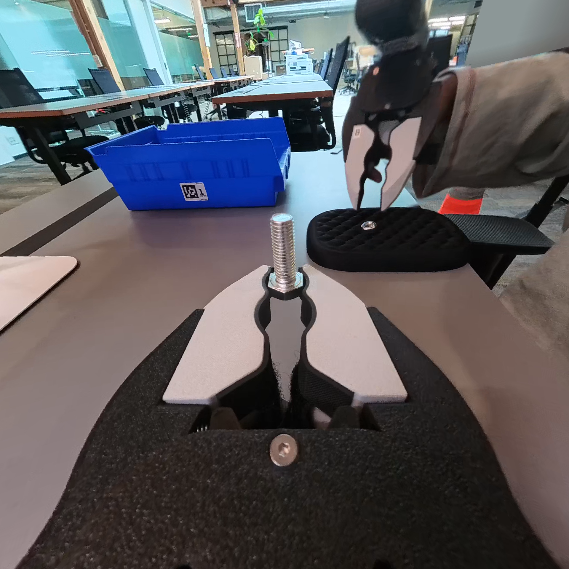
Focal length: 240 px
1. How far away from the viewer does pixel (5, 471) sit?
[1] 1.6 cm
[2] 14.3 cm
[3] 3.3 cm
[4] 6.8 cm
2
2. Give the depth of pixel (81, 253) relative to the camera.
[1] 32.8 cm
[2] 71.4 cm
1
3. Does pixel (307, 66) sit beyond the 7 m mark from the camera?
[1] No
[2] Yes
1
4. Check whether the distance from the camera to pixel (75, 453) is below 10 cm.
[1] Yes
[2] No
2
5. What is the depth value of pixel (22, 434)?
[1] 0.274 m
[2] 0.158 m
2
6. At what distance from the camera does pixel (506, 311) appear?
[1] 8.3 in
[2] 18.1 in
1
